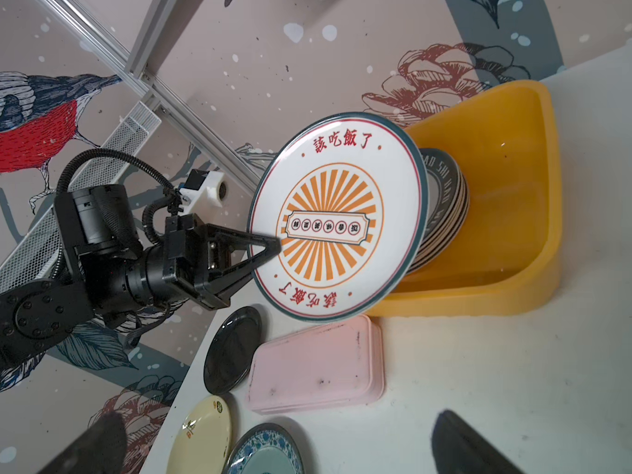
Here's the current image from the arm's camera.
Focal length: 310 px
Prompt: In this photo, which way must the yellow plastic bin at (495, 270) travel vertically to reach the pink box at (316, 369): up or down?
A: down
B: up
Response: A

Prompt: Using the yellow plastic bin at (495, 270) as the anchor, say whether the pink box at (316, 369) is right or left of it in the image.
A: left
B: right
Response: A

Prompt: Advancing 11 centimeters: do the gripper fingertips stop short of the yellow plastic bin at (495, 270)?
A: No
B: Yes
Response: B

